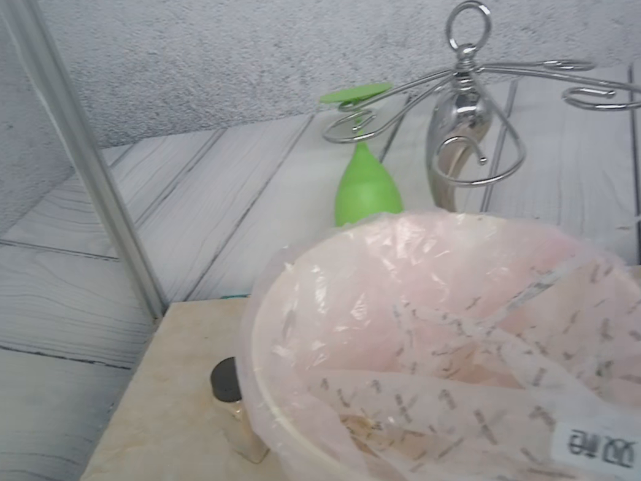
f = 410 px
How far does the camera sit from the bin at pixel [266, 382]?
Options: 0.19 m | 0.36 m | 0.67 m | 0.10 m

0.19 m

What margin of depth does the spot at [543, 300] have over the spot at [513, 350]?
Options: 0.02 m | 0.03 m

0.03 m

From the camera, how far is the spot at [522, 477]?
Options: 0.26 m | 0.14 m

0.14 m

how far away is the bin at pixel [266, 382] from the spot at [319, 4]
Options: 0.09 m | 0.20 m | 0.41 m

0.41 m

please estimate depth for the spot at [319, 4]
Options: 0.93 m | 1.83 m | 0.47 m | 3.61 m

0.47 m

